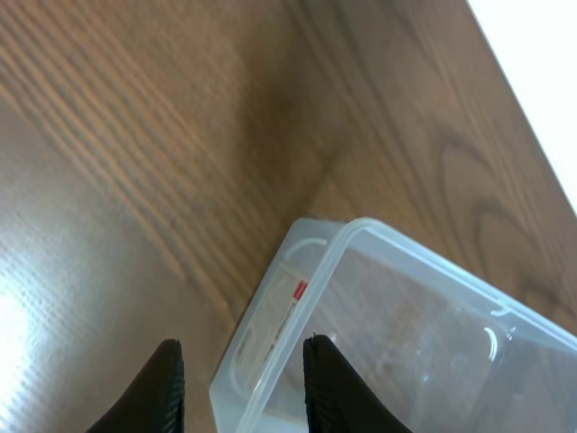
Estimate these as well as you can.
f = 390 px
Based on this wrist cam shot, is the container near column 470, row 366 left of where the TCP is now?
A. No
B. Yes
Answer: A
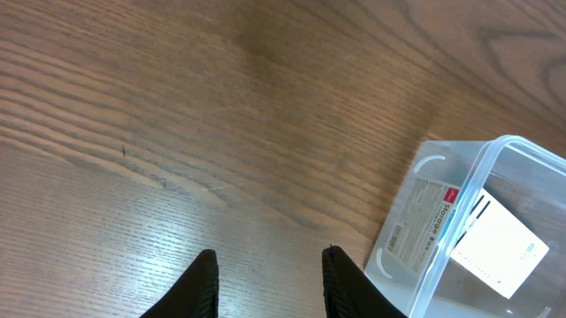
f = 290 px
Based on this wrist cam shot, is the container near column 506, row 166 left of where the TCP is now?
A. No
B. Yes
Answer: A
